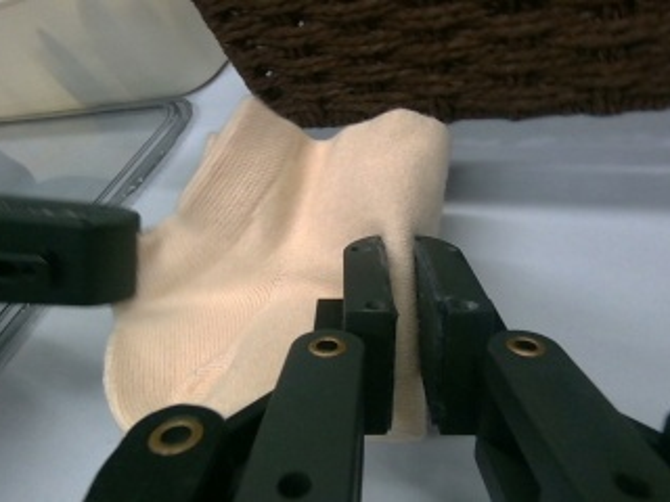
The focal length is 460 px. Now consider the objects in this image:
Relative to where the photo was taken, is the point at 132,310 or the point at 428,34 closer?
the point at 132,310

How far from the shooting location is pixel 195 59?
10.49 inches

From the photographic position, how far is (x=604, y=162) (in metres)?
0.131

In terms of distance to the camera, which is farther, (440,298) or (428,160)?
(428,160)

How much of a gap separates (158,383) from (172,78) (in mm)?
215

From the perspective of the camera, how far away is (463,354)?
0.072 meters

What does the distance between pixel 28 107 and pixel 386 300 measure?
382mm

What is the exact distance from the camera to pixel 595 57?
13.0 cm

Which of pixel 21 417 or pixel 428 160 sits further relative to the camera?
pixel 21 417

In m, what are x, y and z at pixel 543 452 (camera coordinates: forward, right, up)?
(0.050, 0.024, -0.023)

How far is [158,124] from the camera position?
10.40 inches

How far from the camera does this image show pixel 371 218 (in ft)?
0.318

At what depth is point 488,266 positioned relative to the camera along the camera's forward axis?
0.409 feet

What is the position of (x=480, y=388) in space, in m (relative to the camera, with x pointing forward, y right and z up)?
(0.071, 0.023, -0.022)

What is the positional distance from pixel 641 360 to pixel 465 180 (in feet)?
0.246

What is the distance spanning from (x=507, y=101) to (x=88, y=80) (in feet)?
0.865

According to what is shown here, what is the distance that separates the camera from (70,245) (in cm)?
11.8

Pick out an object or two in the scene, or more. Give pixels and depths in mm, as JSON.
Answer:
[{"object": "sock", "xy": [285, 239], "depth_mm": 118}]
